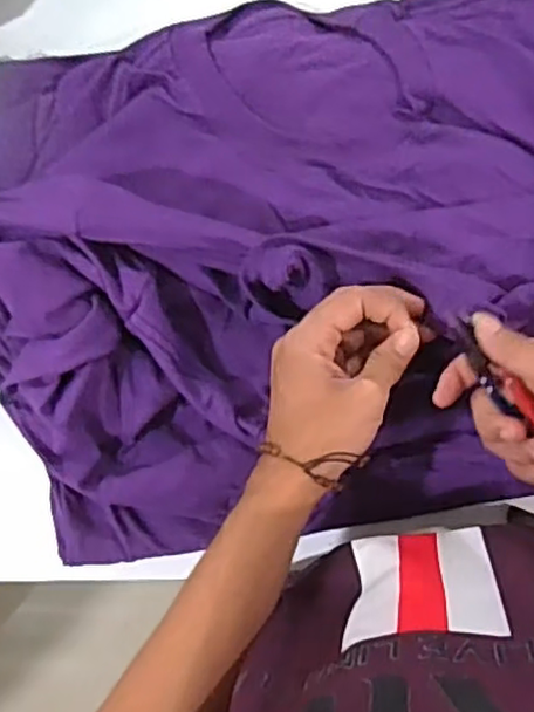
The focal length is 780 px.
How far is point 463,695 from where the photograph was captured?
0.931 feet

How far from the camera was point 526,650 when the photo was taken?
1.015ft

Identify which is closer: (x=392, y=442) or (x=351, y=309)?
(x=351, y=309)

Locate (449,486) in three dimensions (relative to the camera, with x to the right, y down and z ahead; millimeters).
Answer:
(128, 92, 530)

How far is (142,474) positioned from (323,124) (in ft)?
0.900

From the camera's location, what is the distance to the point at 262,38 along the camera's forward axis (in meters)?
0.562

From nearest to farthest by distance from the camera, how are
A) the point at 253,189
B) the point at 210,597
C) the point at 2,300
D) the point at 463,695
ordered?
the point at 463,695 < the point at 210,597 < the point at 2,300 < the point at 253,189

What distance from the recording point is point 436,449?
53.0 centimetres

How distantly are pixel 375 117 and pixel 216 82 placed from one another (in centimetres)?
11.2

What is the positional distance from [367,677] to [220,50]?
431mm

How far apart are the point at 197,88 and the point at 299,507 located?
0.303 m

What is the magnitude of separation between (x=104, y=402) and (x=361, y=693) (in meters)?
0.289

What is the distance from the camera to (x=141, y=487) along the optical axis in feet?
1.751

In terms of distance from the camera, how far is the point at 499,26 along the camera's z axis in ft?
1.788

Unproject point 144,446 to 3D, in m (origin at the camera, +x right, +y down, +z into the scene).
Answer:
(-0.082, 0.064, 0.542)

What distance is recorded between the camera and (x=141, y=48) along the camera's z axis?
56.1 cm

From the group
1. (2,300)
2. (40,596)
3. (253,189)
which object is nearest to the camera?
(2,300)

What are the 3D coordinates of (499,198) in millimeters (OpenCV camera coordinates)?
(164, -110, 543)

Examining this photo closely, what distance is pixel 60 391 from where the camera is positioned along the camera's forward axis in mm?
514

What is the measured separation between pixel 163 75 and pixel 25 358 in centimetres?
21.3

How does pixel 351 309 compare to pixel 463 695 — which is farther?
pixel 351 309

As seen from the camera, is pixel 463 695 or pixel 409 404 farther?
pixel 409 404

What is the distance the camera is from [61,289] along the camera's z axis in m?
0.516
